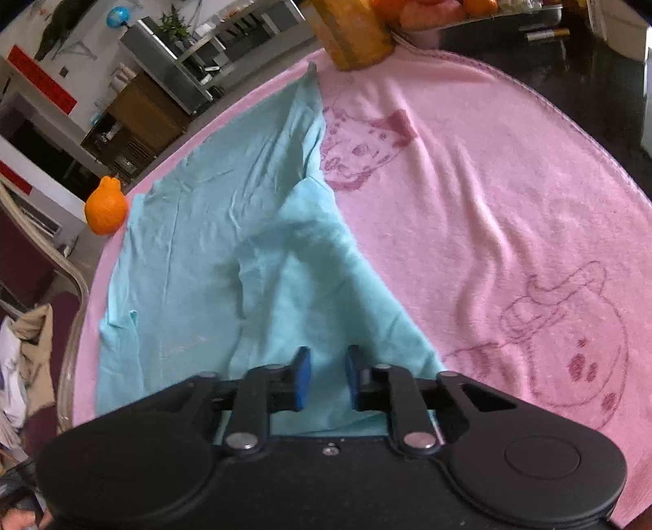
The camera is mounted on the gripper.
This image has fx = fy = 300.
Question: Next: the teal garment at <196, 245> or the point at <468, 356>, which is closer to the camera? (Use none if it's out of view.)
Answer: The point at <468, 356>

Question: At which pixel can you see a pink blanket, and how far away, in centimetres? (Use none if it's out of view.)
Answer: <509, 204>, 15.8 cm

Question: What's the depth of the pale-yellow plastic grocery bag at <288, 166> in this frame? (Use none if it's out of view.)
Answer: none

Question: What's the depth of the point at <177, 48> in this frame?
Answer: 147.1 cm

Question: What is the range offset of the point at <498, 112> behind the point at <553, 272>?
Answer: 6.1 cm

